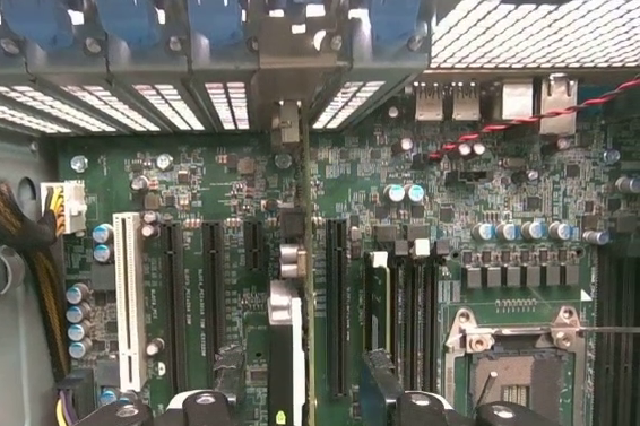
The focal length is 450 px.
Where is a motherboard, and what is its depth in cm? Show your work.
Pixel: (452, 262)
Edges: (70, 330), (597, 251)
Apparent size = √((597 - 70)² + (330 - 251)²) = 533 px
Real size ≈ 27.2 cm
Depth = focal length × real size / apparent size = 450 × 27.2 / 533 = 23.0 cm
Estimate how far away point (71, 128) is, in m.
0.194
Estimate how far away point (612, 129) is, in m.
0.228
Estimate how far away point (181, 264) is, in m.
0.222
